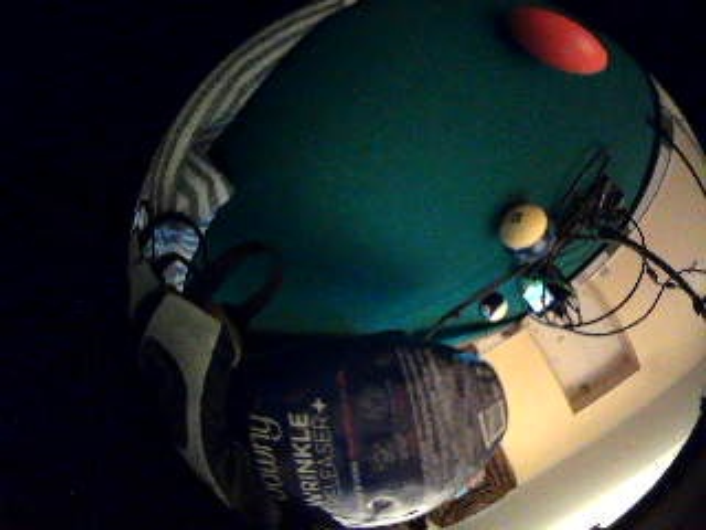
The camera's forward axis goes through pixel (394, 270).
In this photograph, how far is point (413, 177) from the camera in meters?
0.093

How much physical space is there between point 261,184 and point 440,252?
147 mm

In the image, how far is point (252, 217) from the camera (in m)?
0.079

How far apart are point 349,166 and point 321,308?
0.450 ft

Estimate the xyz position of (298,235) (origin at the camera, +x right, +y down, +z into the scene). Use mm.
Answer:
(-64, -24, 100)

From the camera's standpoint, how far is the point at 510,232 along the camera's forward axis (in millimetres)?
134

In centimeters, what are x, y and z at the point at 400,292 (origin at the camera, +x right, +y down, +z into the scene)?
(0.6, 2.3, 18.3)

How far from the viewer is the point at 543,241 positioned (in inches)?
4.72

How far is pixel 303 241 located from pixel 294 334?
0.144 m

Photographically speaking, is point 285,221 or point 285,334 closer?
point 285,221

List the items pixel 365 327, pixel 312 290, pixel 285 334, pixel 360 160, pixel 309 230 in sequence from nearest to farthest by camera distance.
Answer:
pixel 360 160 → pixel 309 230 → pixel 312 290 → pixel 285 334 → pixel 365 327

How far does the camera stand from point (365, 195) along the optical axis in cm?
9.4

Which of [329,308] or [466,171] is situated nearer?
[466,171]

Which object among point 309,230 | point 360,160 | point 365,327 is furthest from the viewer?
point 365,327

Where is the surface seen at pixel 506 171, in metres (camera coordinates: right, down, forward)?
(0.087, -0.078, 0.102)

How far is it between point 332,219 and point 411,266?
0.083 metres

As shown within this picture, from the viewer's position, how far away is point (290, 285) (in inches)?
5.09

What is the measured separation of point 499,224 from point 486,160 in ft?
0.244

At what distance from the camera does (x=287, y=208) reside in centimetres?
8.5

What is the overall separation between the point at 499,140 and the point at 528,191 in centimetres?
7.0

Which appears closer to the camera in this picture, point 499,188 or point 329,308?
point 499,188

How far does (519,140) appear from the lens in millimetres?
81

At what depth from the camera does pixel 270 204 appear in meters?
0.078
